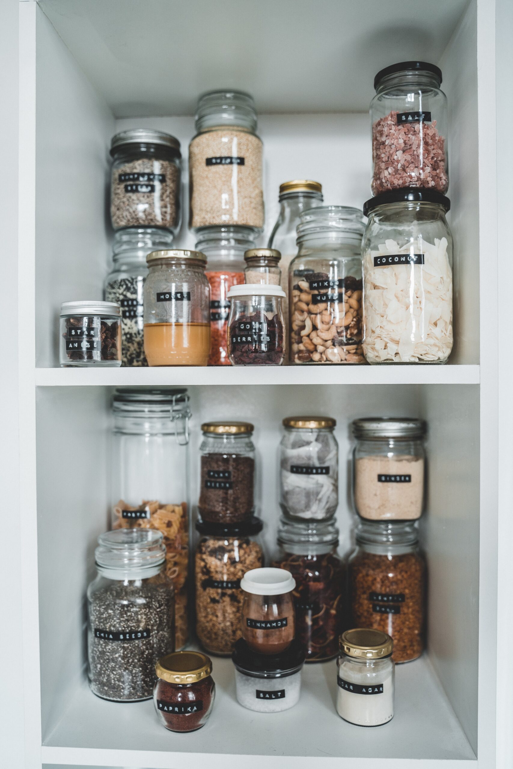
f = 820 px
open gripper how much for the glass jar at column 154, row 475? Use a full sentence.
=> From the image, the width of the glass jar at column 154, row 475 is estimated at 8.9 centimeters.
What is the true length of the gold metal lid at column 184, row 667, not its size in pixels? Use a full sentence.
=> At its longest, the gold metal lid at column 184, row 667 measures roughly 5.4 centimeters.
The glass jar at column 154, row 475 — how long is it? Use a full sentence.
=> Lengthwise, the glass jar at column 154, row 475 comes in at around 30.1 centimeters.
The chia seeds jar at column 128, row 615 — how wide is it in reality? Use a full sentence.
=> The chia seeds jar at column 128, row 615 has a width of 8.6 centimeters.
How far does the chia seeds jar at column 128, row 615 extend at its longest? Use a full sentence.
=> The overall length of the chia seeds jar at column 128, row 615 works out to 17.3 centimeters.
